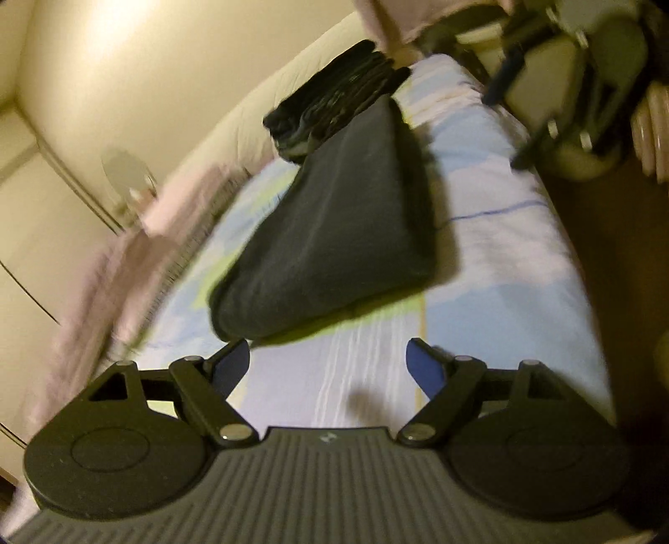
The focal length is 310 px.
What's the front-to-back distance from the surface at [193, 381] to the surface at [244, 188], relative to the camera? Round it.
~99 cm
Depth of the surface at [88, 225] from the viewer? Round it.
~177 cm
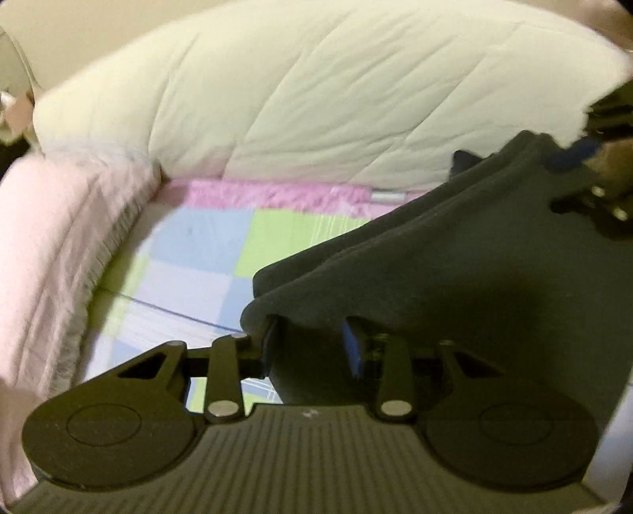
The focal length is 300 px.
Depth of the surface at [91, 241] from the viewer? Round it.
~37 cm
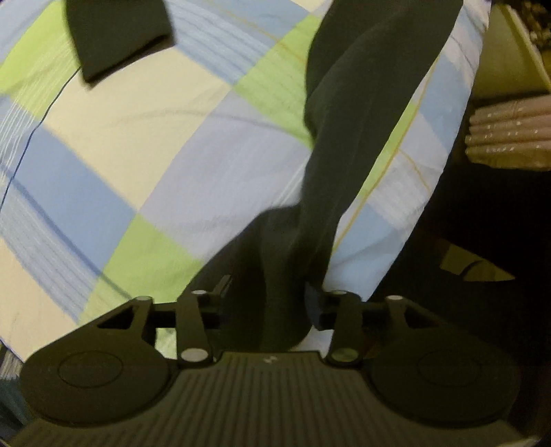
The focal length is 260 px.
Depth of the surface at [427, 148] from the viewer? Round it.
~23 cm
